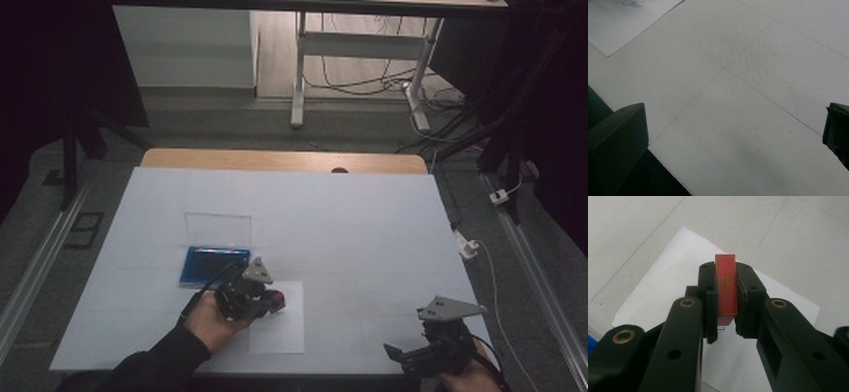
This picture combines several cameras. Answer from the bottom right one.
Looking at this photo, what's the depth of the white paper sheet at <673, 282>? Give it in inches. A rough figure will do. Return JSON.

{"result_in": 6}

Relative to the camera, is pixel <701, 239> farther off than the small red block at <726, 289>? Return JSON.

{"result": true}

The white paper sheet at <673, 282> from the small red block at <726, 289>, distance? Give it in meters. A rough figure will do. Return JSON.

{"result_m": 0.06}

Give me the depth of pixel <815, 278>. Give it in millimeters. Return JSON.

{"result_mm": 170}

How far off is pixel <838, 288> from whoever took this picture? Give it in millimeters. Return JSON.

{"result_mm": 169}

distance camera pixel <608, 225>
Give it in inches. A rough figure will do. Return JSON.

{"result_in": 6}

